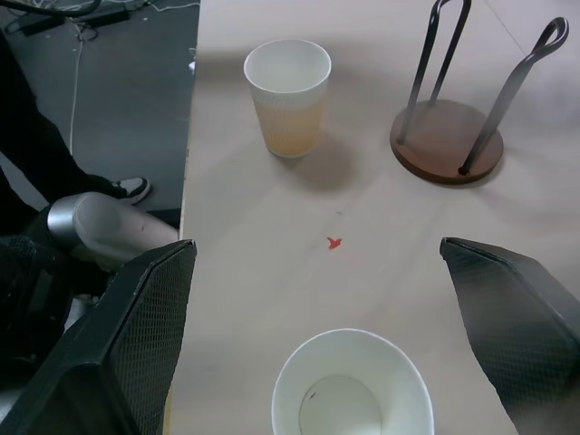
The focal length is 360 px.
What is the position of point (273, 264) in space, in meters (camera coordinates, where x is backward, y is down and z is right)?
(-0.288, 0.037, -0.010)

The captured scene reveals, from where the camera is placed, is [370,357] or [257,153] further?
[257,153]

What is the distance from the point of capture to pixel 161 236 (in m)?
0.499

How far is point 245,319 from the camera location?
266 millimetres

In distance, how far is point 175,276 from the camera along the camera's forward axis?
8.6 centimetres

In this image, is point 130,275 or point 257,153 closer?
point 130,275

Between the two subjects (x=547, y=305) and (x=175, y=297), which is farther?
(x=175, y=297)

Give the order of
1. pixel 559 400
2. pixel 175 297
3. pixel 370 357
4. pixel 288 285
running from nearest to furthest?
1. pixel 559 400
2. pixel 175 297
3. pixel 370 357
4. pixel 288 285

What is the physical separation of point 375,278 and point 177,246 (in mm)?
215

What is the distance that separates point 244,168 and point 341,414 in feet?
0.731

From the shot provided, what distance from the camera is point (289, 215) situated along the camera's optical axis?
313 mm

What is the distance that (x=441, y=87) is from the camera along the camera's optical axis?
383mm

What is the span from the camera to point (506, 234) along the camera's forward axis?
293mm

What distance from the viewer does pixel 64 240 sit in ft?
1.381

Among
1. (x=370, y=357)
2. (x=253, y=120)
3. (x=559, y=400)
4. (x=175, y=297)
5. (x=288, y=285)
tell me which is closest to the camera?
(x=559, y=400)

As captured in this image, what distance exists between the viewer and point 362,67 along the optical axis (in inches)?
16.13

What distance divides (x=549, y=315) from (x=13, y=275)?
43.0cm

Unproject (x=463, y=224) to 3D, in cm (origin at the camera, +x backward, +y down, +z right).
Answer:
(-30.0, 0.5, 15.0)

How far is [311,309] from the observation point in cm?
26.8

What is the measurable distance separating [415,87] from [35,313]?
428mm

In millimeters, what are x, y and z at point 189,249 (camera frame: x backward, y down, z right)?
(-97, 9, -26)

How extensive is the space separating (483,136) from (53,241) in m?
0.465
